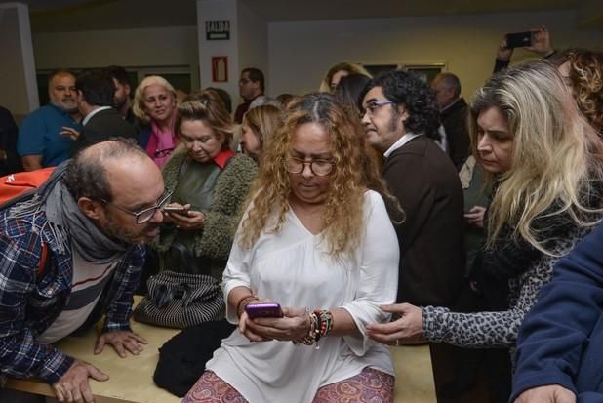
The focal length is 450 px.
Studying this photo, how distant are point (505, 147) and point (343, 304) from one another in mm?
679

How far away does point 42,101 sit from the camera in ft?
28.8

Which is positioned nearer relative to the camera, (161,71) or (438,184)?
(438,184)

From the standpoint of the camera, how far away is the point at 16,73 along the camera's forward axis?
214 inches

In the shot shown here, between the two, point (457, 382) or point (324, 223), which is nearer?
point (324, 223)

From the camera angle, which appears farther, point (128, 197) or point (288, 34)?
point (288, 34)

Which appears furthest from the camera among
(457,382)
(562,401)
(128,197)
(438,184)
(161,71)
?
(161,71)

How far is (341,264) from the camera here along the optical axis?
1.38m

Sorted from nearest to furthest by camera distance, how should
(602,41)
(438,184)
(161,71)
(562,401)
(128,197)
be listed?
(562,401), (128,197), (438,184), (602,41), (161,71)

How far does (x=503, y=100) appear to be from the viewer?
1.30 meters

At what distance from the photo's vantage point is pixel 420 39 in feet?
23.9

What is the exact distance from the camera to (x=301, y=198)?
1.51 meters

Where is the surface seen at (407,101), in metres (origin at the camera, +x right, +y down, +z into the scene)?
(0.47, -0.44, 2.02)

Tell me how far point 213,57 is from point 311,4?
5.22 ft

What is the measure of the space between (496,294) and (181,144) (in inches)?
69.7

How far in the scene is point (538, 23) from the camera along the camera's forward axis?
6828 millimetres

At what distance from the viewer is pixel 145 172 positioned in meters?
1.39

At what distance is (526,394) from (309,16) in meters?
7.11

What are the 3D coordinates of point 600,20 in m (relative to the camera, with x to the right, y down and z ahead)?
(3.93, -2.38, 5.94)

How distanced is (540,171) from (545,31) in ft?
6.45

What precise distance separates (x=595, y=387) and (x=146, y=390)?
49.0 inches

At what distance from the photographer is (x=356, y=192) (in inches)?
57.0

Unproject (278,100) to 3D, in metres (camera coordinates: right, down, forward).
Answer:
(-0.15, -0.64, 2.91)
